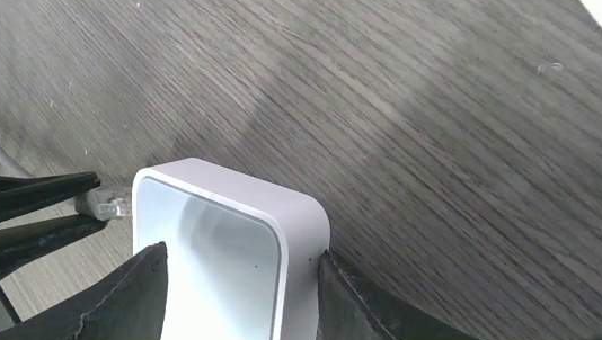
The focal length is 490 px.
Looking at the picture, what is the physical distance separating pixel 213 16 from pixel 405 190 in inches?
3.31

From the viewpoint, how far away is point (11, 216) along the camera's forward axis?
0.536 feet

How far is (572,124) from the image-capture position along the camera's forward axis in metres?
0.110

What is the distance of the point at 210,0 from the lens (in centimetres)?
16.1

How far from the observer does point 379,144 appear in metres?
0.136

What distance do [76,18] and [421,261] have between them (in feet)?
0.570

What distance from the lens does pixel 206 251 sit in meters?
0.147

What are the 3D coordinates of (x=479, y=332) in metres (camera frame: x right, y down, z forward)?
(0.046, 0.042, 0.129)

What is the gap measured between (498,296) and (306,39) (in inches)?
3.37

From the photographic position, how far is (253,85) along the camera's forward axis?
157 mm

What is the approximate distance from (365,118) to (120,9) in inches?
4.44

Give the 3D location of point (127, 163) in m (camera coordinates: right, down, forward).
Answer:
(-0.075, -0.003, 0.204)

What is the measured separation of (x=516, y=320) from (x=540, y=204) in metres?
0.030

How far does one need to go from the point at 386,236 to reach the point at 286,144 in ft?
0.136

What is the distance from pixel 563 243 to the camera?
0.375 feet

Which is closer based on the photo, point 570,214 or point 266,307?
point 570,214

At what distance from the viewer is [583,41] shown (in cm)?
10.6

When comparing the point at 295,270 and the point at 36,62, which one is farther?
the point at 36,62

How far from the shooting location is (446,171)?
0.126 metres

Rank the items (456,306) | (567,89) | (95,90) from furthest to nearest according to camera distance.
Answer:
(95,90) > (456,306) > (567,89)

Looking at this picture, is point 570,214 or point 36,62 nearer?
point 570,214

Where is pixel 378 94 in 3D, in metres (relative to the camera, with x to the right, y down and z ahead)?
(0.020, -0.020, 0.133)

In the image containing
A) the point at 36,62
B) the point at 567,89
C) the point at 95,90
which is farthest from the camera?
the point at 36,62
